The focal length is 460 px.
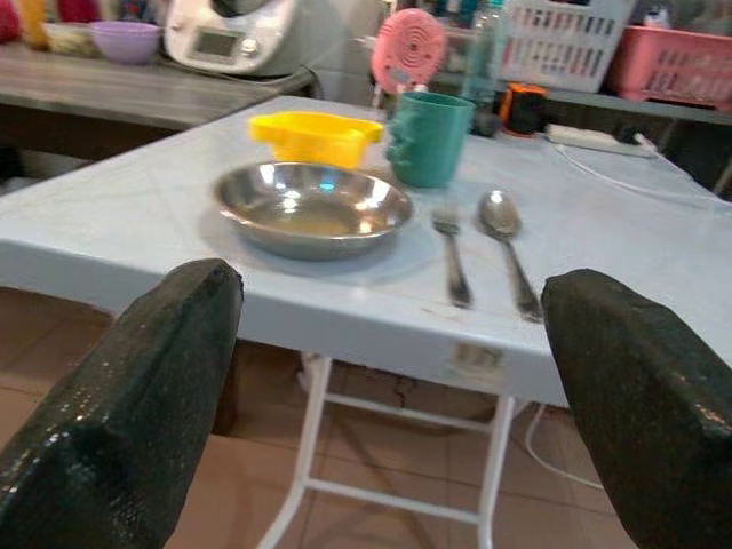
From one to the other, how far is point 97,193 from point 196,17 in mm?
835

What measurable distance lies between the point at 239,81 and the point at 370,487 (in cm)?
90.6

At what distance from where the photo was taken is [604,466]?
7.8 centimetres

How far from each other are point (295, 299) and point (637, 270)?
0.942 ft

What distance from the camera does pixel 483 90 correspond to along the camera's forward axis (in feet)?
2.865

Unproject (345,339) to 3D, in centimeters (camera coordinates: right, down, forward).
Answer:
(-1.4, 4.4, 28.8)

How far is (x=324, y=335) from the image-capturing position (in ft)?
0.951

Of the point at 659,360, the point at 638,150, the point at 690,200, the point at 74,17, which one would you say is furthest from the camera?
the point at 74,17

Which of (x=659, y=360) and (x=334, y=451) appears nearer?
(x=659, y=360)

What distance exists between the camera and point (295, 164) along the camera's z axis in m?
0.430

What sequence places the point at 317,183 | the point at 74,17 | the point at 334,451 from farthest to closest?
1. the point at 74,17
2. the point at 334,451
3. the point at 317,183

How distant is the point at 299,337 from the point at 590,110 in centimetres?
84.8

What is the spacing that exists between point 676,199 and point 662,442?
2.192ft

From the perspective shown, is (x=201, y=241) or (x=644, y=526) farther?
(x=201, y=241)

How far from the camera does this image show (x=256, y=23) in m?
1.015

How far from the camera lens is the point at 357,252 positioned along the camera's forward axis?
0.334m

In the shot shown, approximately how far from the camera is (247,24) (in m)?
1.017

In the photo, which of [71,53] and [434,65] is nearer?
[434,65]

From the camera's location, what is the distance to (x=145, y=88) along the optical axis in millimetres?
822

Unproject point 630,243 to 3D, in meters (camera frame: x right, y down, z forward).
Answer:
(0.250, -0.024, 0.443)

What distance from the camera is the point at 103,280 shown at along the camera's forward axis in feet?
1.002

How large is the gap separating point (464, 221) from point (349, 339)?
0.200 m

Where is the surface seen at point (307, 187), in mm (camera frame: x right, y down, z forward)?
(-56, -75, 428)
